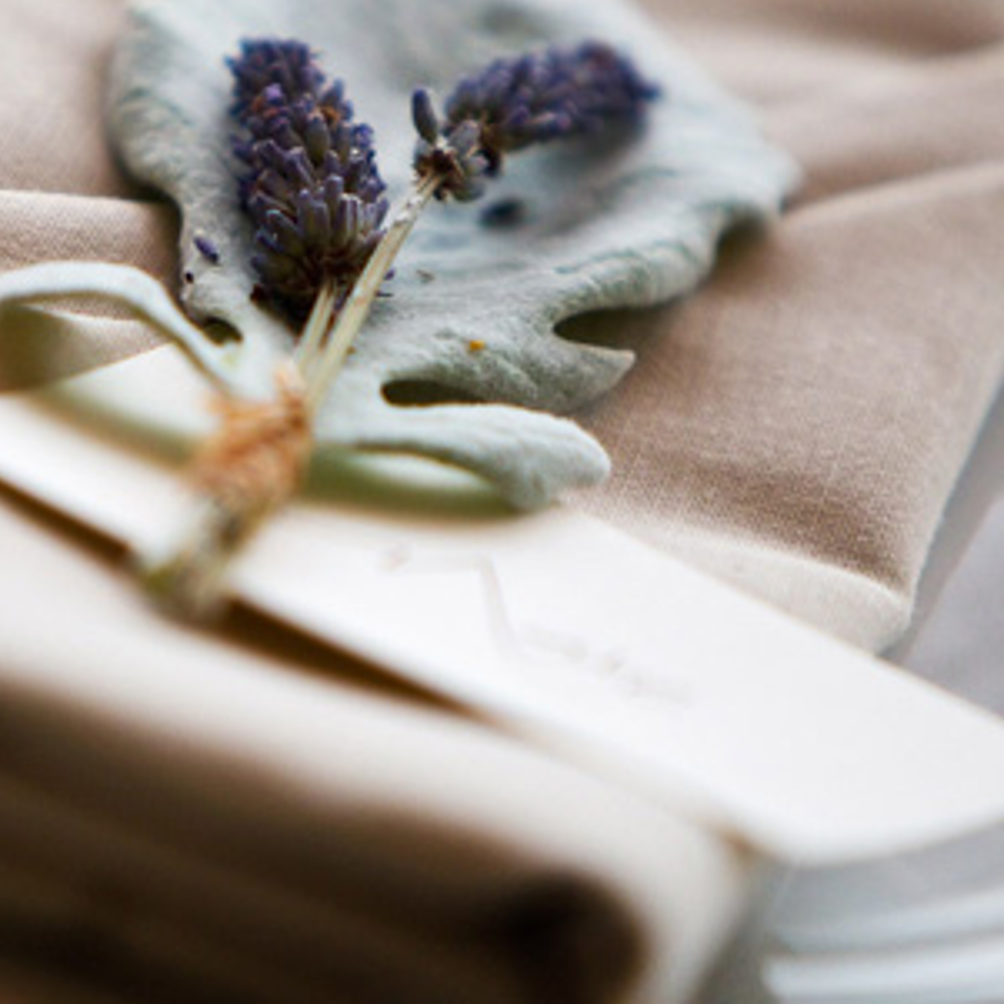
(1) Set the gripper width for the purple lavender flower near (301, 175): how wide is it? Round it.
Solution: Roughly 1 centimeter
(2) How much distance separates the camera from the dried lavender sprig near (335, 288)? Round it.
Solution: Roughly 22 centimeters
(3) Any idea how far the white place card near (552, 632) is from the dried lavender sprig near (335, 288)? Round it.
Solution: Roughly 4 centimeters
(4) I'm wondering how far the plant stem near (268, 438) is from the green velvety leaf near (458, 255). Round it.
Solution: Roughly 4 centimeters
